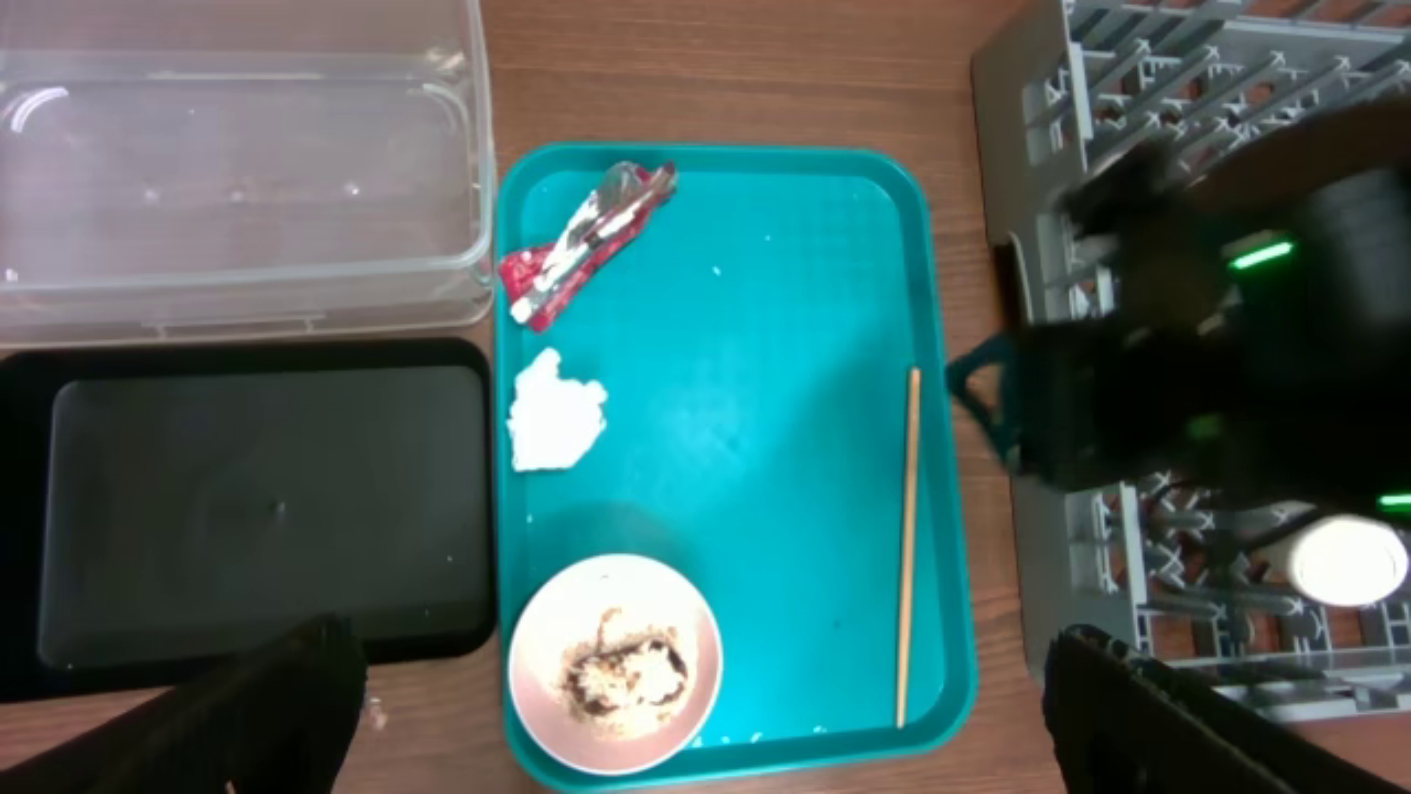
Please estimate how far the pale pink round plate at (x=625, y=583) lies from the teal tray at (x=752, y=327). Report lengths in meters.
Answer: 0.192 meters
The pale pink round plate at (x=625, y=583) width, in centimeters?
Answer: 12.1 centimeters
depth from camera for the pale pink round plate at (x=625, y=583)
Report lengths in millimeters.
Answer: 434 millimeters
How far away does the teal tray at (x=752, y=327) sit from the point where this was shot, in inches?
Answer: 19.6 inches
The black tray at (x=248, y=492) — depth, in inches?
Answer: 17.0 inches
